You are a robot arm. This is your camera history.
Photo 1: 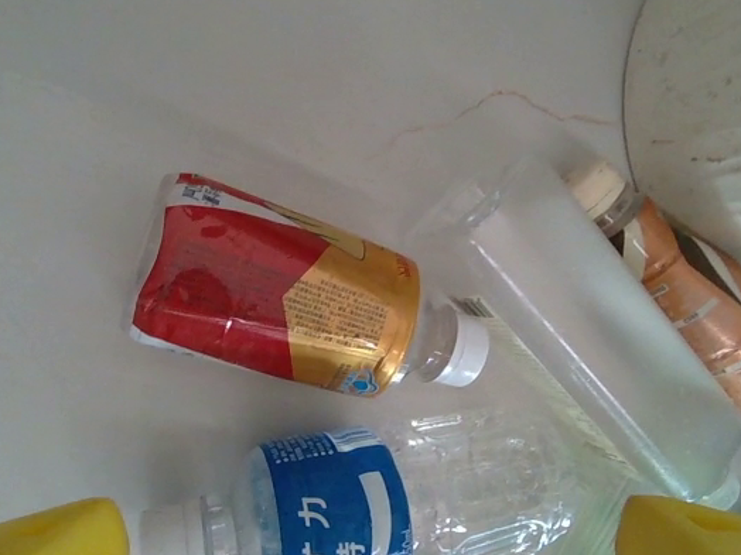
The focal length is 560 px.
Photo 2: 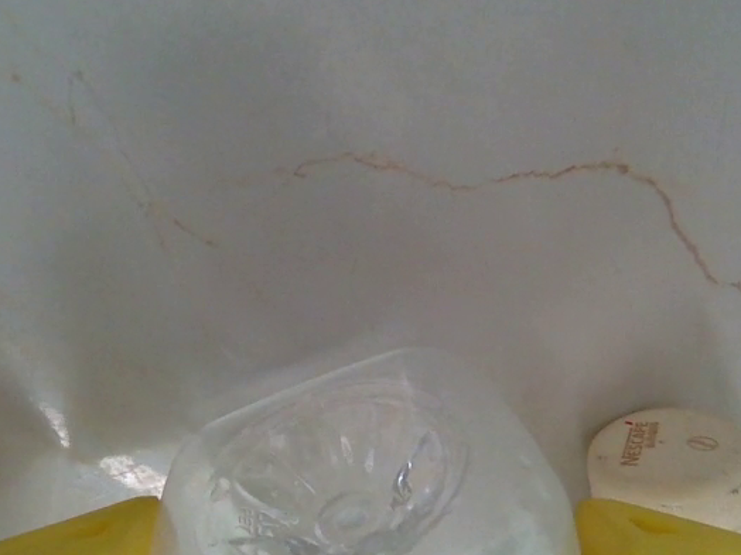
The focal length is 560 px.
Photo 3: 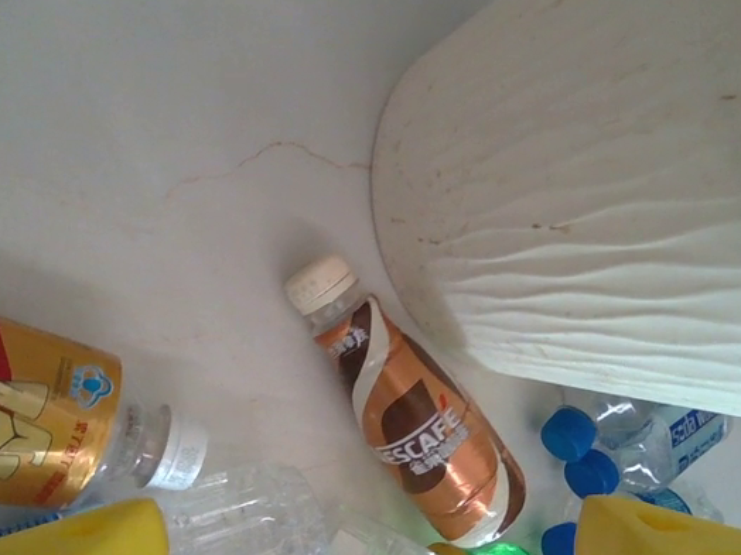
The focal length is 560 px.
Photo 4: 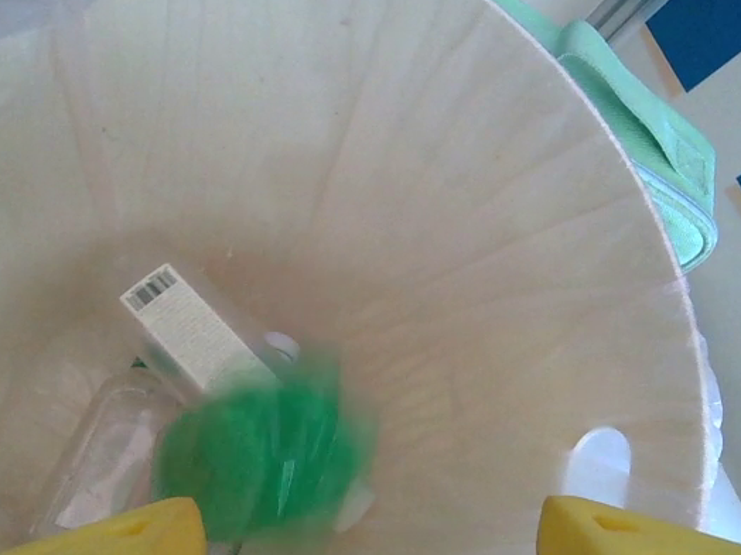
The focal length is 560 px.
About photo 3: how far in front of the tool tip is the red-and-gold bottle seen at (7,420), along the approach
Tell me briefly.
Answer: About 6.6 centimetres along the axis.
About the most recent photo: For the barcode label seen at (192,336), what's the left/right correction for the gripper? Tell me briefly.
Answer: About 9.4 centimetres left.
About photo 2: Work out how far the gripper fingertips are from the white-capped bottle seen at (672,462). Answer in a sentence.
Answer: The white-capped bottle seen at (672,462) is 6.1 centimetres away.
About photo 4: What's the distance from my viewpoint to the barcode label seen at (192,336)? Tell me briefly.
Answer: 30.1 centimetres.
